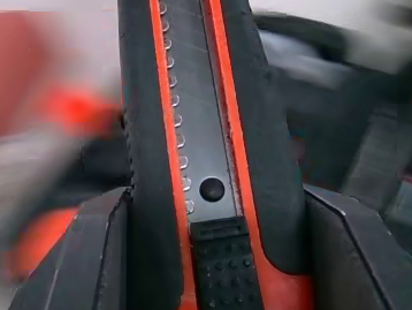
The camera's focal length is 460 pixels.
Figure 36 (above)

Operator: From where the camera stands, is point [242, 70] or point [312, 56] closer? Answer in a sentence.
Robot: Point [242, 70] is closer to the camera.
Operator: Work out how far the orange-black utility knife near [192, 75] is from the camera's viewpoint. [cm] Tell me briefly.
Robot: Estimated at 9.5 centimeters.
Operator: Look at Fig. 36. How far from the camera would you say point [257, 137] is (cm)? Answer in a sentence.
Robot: The depth is 8.9 centimeters.
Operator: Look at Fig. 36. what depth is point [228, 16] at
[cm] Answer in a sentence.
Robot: I'd say 10.0 centimeters.
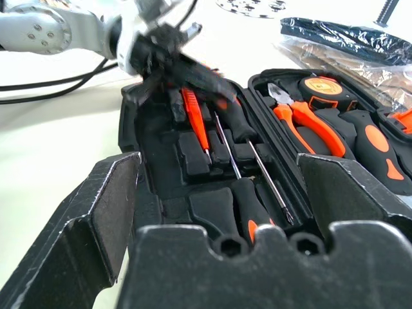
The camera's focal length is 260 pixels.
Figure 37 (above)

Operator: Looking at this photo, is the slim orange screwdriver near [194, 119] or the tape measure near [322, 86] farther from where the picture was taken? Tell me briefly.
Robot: The tape measure, I'd say.
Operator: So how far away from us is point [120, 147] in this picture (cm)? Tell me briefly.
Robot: Approximately 22.0 centimeters.
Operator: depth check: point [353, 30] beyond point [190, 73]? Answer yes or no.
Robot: Yes.
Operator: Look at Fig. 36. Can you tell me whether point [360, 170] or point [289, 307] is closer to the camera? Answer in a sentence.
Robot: The closer one is point [289, 307].
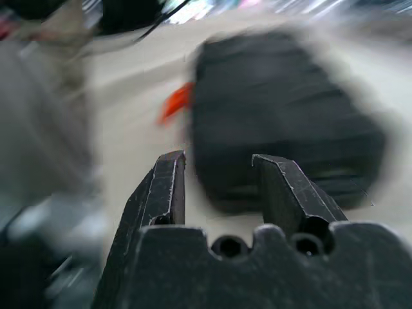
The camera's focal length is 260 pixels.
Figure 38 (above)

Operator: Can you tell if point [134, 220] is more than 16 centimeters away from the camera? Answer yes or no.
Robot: No.
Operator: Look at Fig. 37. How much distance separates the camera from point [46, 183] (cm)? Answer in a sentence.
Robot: Its depth is about 22.8 centimeters.
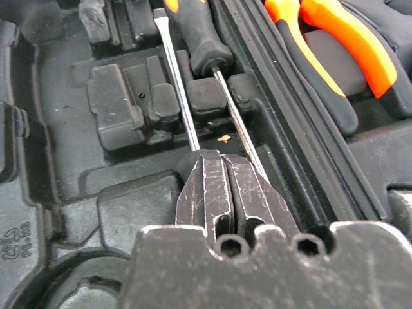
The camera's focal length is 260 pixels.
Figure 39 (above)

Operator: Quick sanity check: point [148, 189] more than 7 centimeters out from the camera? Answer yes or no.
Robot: Yes.
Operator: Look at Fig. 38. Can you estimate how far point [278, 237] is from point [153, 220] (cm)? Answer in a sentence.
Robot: It comes to 3.1 centimeters.
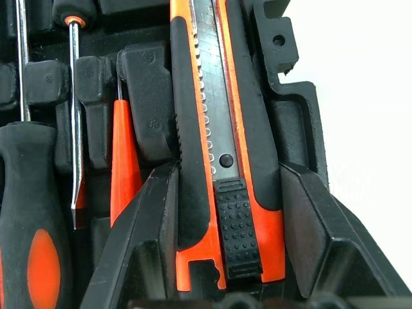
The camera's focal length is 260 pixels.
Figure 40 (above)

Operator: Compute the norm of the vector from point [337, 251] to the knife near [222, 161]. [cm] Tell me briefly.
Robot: About 5.1 centimeters.
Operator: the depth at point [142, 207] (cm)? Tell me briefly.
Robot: 7.1 centimeters.
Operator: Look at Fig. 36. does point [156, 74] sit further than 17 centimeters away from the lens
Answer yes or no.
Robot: No.
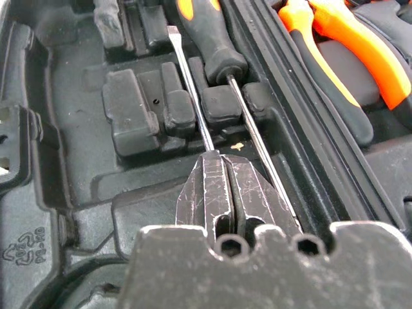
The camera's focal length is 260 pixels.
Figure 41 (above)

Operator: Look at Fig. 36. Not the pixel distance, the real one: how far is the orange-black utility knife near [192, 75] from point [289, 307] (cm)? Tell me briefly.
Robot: Just about 4.9 centimeters.
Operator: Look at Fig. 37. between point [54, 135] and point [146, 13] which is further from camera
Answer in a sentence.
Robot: Point [54, 135] is farther.
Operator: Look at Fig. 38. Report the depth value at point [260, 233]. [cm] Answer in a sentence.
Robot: It's about 6.3 centimeters away.
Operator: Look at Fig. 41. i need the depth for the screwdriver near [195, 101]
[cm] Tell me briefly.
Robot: Somewhere near 13.3 centimeters.
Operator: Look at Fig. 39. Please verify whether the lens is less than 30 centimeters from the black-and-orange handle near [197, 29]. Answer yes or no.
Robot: Yes.
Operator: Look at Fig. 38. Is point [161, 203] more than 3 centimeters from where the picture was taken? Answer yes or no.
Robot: Yes.
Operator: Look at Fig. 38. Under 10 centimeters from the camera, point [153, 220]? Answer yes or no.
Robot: Yes.
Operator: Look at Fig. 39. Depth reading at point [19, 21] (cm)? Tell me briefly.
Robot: Somewhere near 16.2 centimeters.
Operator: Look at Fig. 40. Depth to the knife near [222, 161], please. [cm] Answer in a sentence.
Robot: It's roughly 10.0 centimeters from the lens.
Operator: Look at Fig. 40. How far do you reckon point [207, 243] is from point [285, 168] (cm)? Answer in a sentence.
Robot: I'd say 3.9 centimeters.
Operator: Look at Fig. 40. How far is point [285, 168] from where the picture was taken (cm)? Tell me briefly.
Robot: 9.4 centimeters from the camera.
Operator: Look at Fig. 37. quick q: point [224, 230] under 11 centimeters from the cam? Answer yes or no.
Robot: No.
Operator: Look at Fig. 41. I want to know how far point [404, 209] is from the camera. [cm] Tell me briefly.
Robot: 10.6 centimeters.
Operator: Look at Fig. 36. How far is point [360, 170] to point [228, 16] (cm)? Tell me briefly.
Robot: Around 17.3 centimeters, point to point.
